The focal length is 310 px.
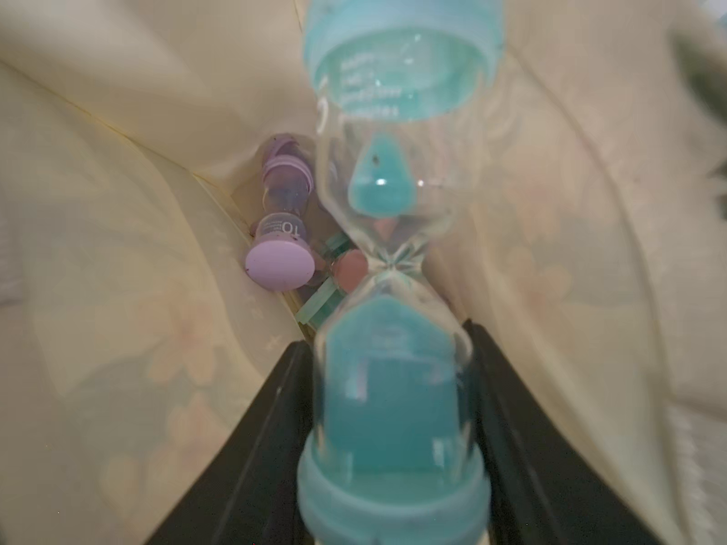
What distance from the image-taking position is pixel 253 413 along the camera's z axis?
0.225 feet

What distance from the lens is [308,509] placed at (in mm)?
69

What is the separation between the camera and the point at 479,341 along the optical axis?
0.268 ft

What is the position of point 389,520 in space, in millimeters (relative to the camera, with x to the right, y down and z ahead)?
(5, 44, 60)

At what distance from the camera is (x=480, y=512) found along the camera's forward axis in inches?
2.61

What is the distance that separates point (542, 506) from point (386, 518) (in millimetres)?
28

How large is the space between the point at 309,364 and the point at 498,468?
50 mm

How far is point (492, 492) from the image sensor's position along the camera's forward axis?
0.226 feet

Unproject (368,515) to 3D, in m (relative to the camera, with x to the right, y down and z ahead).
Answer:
(0.001, 0.044, 0.060)

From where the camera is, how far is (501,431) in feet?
0.212

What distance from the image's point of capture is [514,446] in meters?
0.060

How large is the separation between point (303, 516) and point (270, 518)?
12 mm

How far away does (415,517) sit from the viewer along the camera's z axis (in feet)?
0.199

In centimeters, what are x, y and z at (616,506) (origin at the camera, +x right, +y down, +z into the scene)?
(4.1, 3.6, 5.2)

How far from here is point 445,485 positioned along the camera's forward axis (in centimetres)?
6.6
